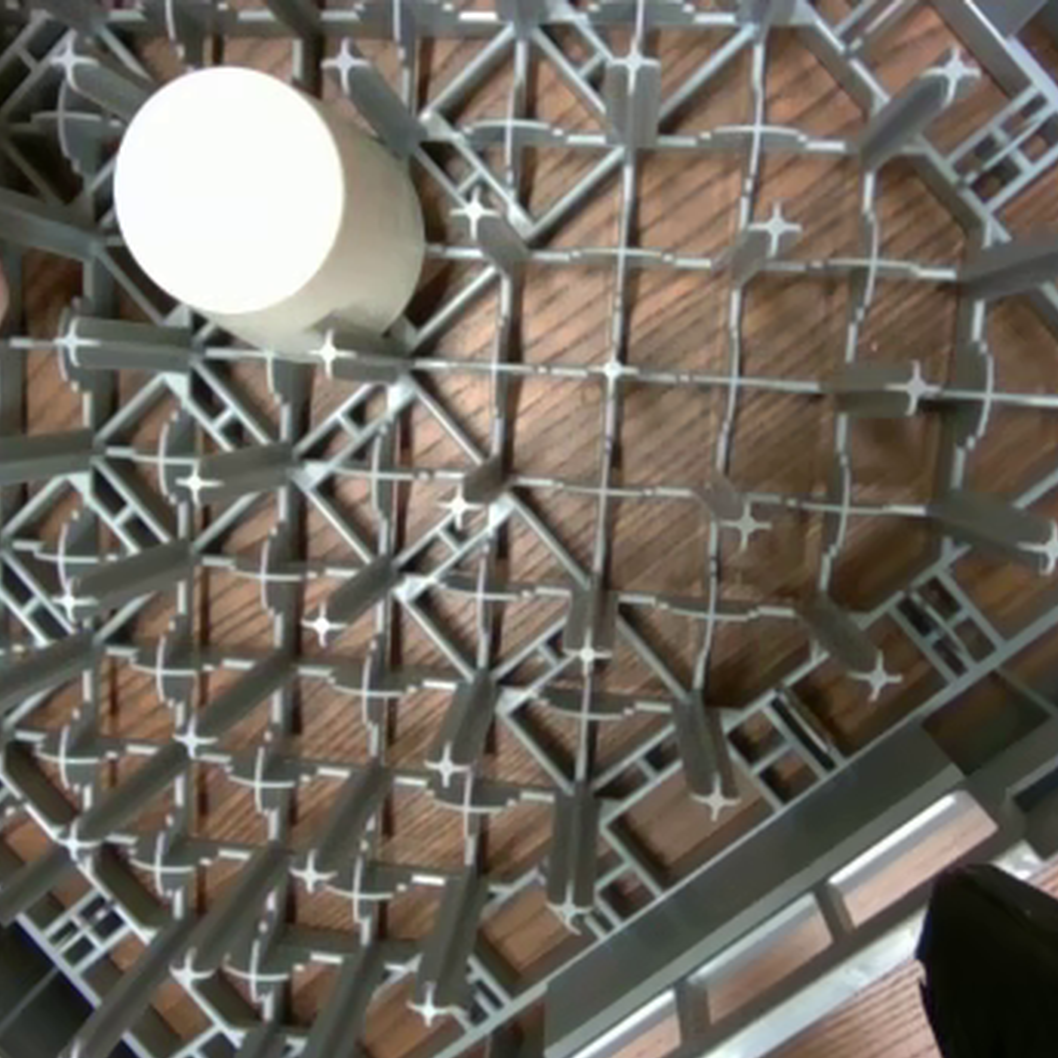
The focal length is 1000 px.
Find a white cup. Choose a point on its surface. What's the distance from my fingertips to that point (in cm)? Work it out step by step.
Where the fingertips would meet: at (454, 916), depth ~ 9.5 cm
White cup: at (269, 216), depth ~ 23.9 cm
Ahead = object depth - fingertip depth = 23.9 - 9.5 = 14.4 cm
Right of the fingertips ~ -4.5 cm
Down from the fingertips ~ -11.5 cm
Total distance = sqrt(ahead**2 + right**2 + down**2) = sqrt(14.4**2 + (-4.5)**2 + (-11.5)**2) = 19.0 cm
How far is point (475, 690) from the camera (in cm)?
34.4
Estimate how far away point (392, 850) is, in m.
0.375
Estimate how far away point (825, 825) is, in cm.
31.9
